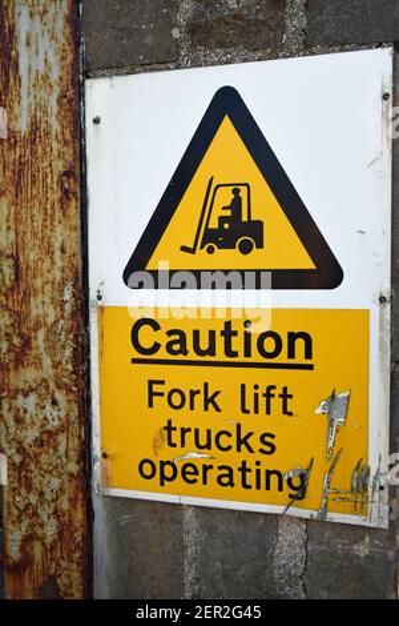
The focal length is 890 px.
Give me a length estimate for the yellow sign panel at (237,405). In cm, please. 24.3 centimeters
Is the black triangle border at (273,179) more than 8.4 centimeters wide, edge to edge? Yes
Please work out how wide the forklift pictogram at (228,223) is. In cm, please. 6.8 centimeters
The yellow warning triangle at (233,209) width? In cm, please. 17.3 centimeters
